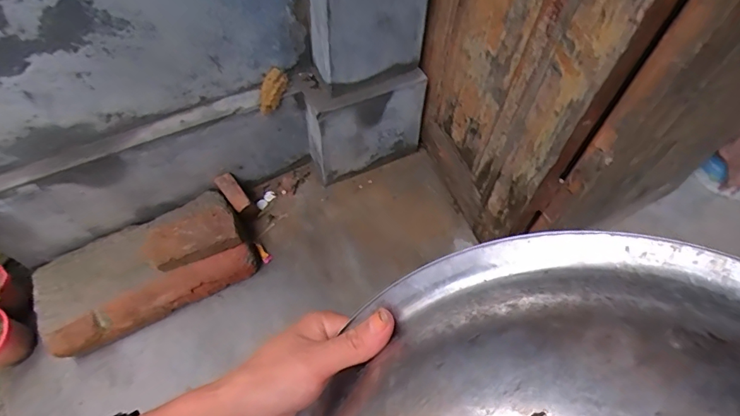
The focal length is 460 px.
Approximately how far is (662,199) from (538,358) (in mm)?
1529

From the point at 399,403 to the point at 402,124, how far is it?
1252mm

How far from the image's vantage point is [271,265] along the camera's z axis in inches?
56.14

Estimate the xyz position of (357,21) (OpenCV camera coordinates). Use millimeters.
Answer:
(-29, -437, 1096)

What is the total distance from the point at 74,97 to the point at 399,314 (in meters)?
1.104

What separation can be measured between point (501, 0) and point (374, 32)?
0.324 m

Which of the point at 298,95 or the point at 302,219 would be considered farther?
the point at 302,219

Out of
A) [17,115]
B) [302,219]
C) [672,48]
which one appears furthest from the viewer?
[302,219]

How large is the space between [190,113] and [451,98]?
0.705 meters

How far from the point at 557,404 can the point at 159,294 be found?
131.1 centimetres

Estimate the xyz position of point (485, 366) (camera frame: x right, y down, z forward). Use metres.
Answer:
(0.047, 0.064, 0.188)

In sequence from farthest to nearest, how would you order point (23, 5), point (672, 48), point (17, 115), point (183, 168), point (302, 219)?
point (302, 219) > point (183, 168) > point (17, 115) > point (23, 5) > point (672, 48)

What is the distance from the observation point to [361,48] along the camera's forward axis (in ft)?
3.808

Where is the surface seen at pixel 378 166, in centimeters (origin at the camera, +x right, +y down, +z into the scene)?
(2.8, -13.4, 152.0)

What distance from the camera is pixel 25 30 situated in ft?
3.017

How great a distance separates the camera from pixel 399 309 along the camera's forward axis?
272 millimetres

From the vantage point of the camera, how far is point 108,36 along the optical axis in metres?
0.987

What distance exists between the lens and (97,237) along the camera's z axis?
4.589 ft

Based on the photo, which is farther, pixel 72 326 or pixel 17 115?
pixel 72 326

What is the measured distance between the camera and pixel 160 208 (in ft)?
4.617

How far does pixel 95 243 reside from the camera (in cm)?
133.9

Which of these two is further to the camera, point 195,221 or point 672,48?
point 195,221

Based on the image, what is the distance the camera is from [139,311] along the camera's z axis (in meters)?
1.269
